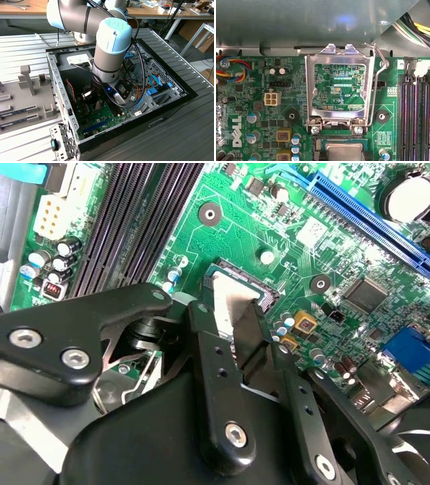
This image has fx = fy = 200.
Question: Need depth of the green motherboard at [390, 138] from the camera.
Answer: 16.2 cm

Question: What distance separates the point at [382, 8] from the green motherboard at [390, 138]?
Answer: 12.0 cm

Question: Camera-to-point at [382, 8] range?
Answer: 7.5 cm

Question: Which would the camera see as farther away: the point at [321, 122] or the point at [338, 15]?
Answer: The point at [321, 122]

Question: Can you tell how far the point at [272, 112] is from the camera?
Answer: 16.5 cm

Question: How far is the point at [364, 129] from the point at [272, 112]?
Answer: 7.7 cm

